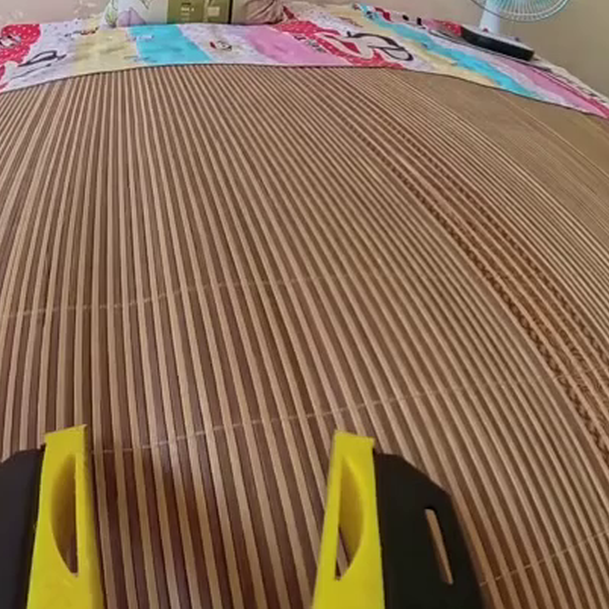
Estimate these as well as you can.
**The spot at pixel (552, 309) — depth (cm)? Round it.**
It's about 27 centimeters away.

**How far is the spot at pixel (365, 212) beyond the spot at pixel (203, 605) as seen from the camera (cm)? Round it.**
Around 20 centimeters, I think.

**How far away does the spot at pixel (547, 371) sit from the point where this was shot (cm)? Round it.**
I'd say 23 centimeters.

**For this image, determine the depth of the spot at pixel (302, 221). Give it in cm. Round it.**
29 centimeters or so.

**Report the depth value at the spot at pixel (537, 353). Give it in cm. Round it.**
Depth: 24 centimeters.

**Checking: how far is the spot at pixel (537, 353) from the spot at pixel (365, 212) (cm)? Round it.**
I'd say 15 centimeters.

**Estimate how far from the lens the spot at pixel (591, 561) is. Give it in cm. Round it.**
15 centimeters or so.

